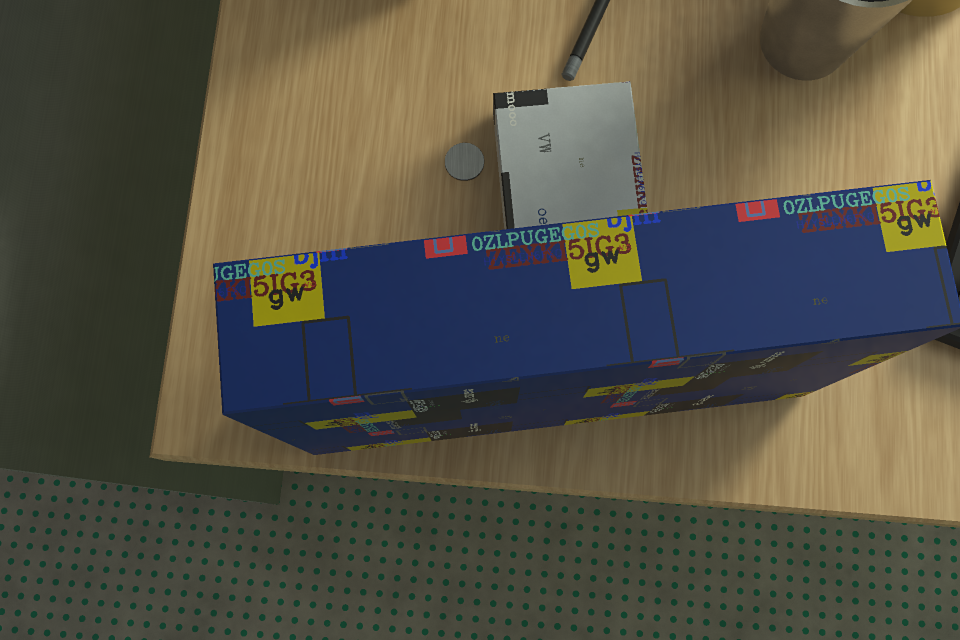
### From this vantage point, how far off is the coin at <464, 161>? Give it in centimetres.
54.3 centimeters.

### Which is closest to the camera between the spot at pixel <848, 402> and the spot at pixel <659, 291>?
The spot at pixel <659, 291>.

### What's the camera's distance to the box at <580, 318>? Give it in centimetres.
34.0 centimeters.

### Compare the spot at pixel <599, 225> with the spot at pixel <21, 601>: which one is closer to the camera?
The spot at pixel <599, 225>.

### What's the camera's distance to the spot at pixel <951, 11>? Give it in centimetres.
56.1 centimeters.

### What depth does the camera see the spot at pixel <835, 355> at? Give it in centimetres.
37.2 centimeters.

